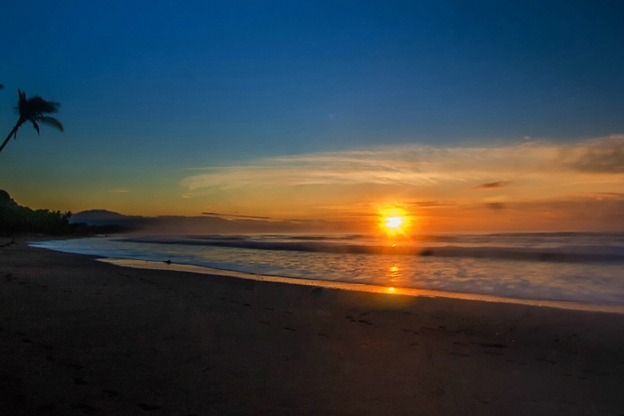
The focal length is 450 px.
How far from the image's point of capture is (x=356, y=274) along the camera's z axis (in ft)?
49.1

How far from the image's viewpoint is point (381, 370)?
16.4 ft

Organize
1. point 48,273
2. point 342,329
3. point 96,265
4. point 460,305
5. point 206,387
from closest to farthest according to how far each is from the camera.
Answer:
point 206,387
point 342,329
point 460,305
point 48,273
point 96,265

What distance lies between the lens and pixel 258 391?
4359mm

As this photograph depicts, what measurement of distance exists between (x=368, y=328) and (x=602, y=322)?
13.0 feet

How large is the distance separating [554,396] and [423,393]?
4.11ft

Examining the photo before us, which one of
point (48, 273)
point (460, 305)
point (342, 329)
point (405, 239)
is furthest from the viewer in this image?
point (405, 239)

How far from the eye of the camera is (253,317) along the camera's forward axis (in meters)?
7.87

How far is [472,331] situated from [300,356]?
2.90m

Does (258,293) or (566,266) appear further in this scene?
(566,266)

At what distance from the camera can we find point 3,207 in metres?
46.3

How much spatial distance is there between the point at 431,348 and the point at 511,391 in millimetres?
1567

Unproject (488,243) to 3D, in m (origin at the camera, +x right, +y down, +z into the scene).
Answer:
(13.03, 2.65, 32.65)

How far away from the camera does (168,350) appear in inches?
226

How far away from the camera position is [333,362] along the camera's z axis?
17.4ft

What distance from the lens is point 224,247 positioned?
1273 inches

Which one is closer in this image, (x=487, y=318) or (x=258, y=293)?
(x=487, y=318)

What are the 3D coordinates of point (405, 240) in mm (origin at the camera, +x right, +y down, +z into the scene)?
(8298, 2934, 39516)

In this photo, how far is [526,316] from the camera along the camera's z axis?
7.86 metres

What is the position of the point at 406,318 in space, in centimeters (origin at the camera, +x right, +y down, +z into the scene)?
(164, 191, 776)

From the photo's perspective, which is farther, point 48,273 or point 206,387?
point 48,273

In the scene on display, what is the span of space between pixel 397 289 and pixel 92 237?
50.2 metres

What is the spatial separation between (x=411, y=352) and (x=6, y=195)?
6697 centimetres
